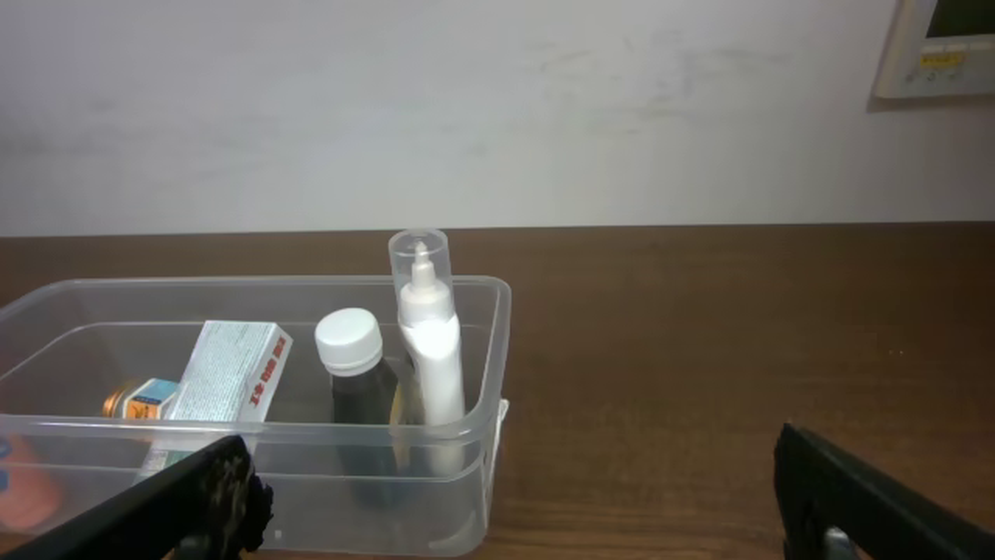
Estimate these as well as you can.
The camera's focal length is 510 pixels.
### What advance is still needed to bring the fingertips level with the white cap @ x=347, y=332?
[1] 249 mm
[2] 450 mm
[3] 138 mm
3

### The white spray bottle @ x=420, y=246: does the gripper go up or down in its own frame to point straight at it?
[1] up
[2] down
2

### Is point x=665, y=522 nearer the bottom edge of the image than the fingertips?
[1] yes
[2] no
1

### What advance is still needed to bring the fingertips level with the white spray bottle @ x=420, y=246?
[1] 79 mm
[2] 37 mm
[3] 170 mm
3

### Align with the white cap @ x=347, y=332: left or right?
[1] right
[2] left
2

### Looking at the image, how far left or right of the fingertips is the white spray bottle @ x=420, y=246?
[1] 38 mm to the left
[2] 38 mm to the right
1

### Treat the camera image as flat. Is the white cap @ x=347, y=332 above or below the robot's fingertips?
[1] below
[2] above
2

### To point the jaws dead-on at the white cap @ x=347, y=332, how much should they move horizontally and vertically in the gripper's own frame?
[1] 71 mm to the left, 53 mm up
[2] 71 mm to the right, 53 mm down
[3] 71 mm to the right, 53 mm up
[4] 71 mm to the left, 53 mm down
4

